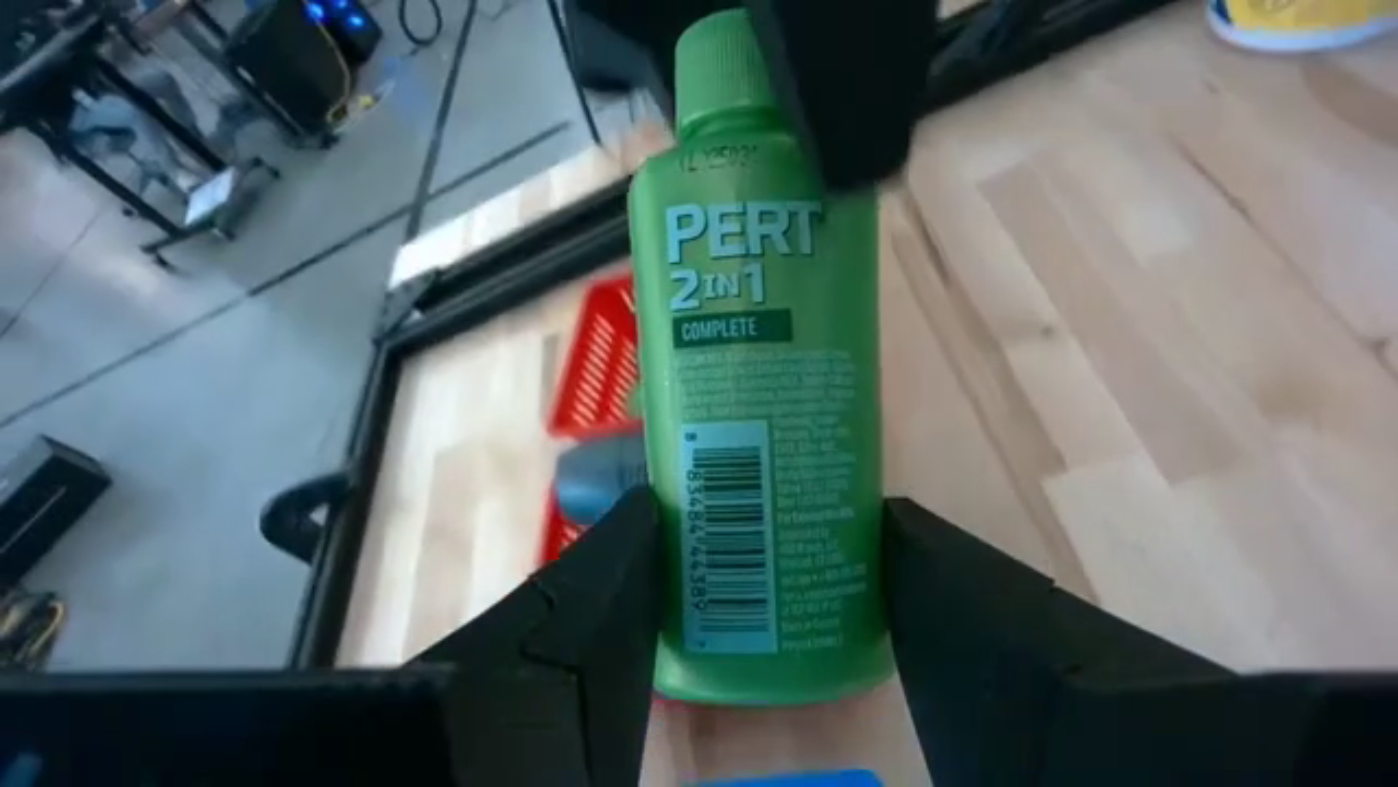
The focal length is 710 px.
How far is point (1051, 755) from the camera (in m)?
0.06
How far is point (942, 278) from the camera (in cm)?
41.1
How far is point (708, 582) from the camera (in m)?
0.10
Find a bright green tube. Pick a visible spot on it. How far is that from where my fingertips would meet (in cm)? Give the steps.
Where the fingertips would meet: at (770, 524), depth ≈ 11.0 cm
Bright green tube: at (754, 416), depth ≈ 9.9 cm
Ahead = object depth - fingertip depth = 9.9 - 11.0 = -1.1 cm
Right of the fingertips ≈ -0.3 cm
Down from the fingertips ≈ -1.7 cm
Straight-line distance = √(ahead² + right² + down²) = √((-1.1)² + (-0.3)² + (-1.7)²) = 2.0 cm
